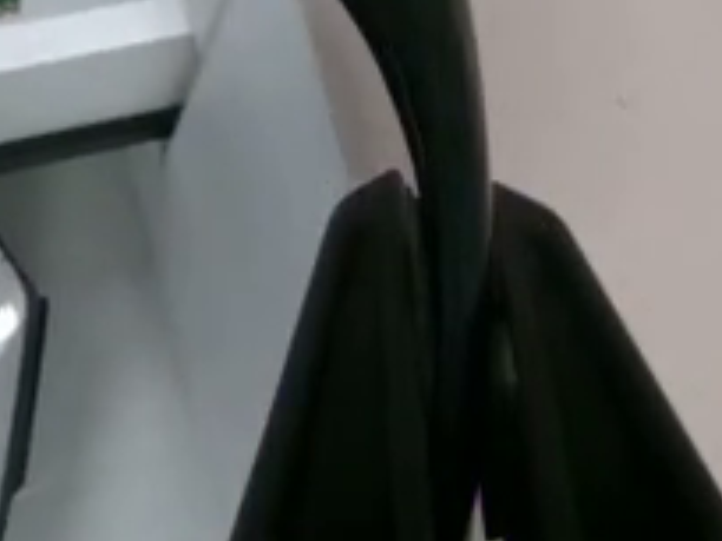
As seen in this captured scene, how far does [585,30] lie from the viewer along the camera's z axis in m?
0.198

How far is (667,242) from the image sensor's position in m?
0.199

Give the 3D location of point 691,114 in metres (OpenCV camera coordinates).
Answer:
(0.058, -0.027, 0.202)

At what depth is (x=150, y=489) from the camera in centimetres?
88.2

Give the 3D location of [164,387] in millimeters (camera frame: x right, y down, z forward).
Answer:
(-151, 90, 887)

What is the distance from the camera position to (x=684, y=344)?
0.198 metres

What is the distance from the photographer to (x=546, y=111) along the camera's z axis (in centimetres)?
19.5

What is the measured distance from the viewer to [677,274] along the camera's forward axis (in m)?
0.199

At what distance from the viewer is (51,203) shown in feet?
2.873

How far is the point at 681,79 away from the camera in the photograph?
7.96 inches

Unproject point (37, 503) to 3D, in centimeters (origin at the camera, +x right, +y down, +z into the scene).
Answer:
(-24.6, 17.7, 87.6)

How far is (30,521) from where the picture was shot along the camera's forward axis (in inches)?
34.45
